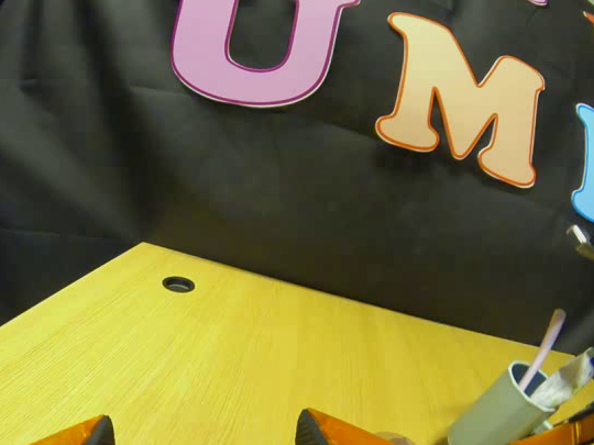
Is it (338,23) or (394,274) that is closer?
(338,23)

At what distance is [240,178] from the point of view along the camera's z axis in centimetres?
58.1

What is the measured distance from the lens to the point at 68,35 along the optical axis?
18.52 inches

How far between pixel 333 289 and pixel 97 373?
0.449 metres

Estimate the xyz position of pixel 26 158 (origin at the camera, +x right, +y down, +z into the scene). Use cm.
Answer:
(-48.7, -16.1, 51.0)

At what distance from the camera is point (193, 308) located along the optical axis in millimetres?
467

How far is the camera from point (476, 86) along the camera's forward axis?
1.733 feet

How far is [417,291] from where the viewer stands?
634mm

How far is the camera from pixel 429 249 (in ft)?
2.004

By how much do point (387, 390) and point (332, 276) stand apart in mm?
280

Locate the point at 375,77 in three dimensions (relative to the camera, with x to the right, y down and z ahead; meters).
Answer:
(0.142, -0.271, 0.531)

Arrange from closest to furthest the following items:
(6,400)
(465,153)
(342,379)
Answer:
(6,400) → (342,379) → (465,153)

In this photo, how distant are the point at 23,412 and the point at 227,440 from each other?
189 millimetres

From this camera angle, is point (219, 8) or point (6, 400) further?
point (219, 8)

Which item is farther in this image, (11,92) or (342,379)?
(11,92)

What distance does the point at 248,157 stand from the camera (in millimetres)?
571

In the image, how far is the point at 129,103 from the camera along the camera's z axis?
1.749 ft

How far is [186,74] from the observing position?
1.714 ft

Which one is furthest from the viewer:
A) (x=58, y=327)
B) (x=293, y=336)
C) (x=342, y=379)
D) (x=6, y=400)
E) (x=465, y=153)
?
(x=465, y=153)

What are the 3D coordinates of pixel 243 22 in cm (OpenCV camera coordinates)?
(-6.0, -38.2, 49.7)

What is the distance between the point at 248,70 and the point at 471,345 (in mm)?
670

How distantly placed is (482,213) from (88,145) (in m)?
0.718

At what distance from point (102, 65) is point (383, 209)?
56.4cm
